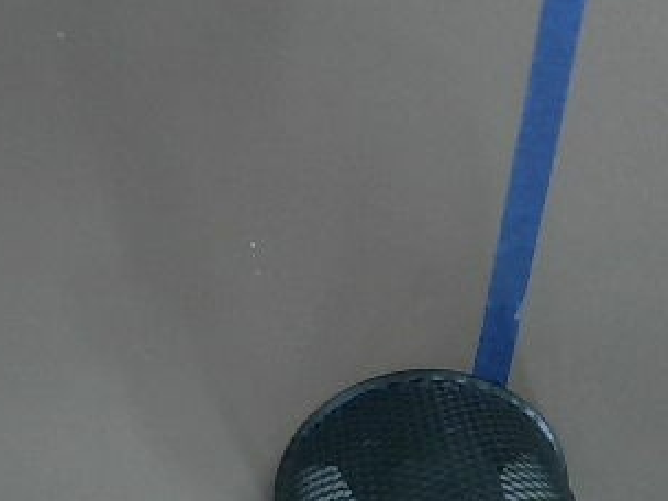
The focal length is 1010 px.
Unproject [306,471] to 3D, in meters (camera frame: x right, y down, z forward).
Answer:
(-0.007, 0.057, 0.256)

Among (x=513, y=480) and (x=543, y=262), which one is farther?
(x=543, y=262)

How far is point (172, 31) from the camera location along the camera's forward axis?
24.3cm

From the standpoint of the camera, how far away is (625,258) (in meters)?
0.264

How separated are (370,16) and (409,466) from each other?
0.105 m

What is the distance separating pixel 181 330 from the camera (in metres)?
0.266

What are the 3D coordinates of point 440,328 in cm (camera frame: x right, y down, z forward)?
(2.8, 2.1, 26.8)

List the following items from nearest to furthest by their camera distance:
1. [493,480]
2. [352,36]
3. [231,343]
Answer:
[493,480] < [352,36] < [231,343]

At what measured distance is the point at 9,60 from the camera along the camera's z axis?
0.244m

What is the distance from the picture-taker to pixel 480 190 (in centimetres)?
25.7

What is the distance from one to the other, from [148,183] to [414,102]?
0.224 ft

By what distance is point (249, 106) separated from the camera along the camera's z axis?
249 mm

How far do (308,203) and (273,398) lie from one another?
0.181 feet

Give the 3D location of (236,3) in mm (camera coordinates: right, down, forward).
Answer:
(-23, -57, 242)

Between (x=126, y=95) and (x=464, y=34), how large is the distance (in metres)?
0.082

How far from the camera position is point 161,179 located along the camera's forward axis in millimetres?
253

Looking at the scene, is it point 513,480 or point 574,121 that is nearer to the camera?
point 513,480

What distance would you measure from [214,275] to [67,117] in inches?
2.10

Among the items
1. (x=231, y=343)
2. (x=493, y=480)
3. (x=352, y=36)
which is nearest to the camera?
(x=493, y=480)

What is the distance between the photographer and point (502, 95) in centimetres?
25.0

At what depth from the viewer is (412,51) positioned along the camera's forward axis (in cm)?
24.6

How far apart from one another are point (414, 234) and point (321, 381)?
0.155 ft

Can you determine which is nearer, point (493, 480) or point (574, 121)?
point (493, 480)
